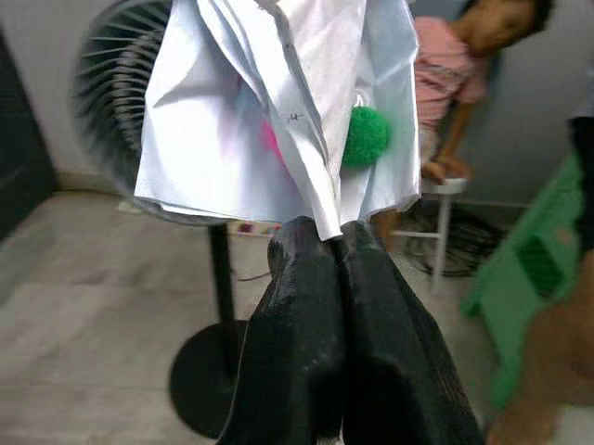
Input: Estimate depth: the surface at 121,135. Report lengths in inches. Leave out the unit.
Output: 17.2
Input: Less than 30 inches between the lens and the surface at 497,263?
Output: no
Input: Can you tell me whether the surface at 376,67 or the paper at 279,101 is closer to the camera?
Output: paper at 279,101
Input: Check whether the distance from the camera to the surface at 393,43 is below 3 inches.
Output: no
